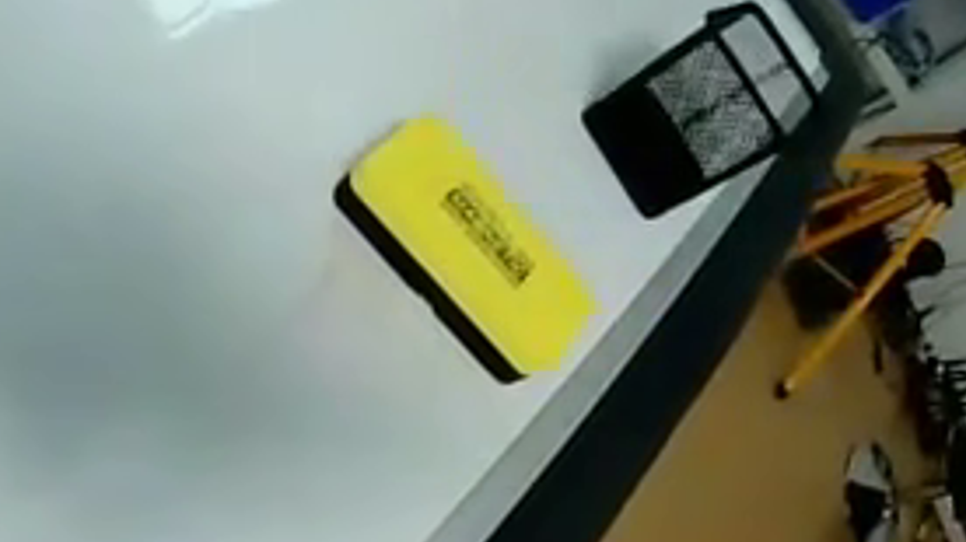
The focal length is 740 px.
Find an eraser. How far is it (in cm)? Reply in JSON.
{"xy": [467, 246], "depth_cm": 28.1}
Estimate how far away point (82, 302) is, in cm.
21.8
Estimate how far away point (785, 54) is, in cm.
35.7
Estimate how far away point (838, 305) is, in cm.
204.2
